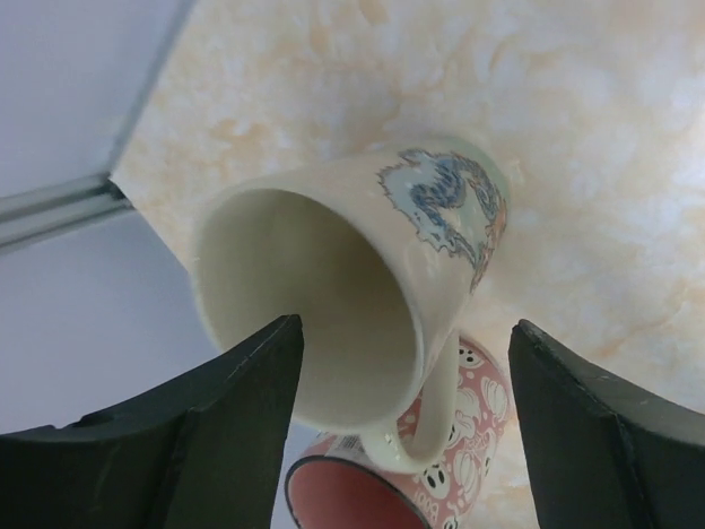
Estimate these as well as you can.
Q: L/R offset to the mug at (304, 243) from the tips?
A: left 0.043 m
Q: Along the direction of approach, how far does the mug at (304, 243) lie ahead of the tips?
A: 0.067 m
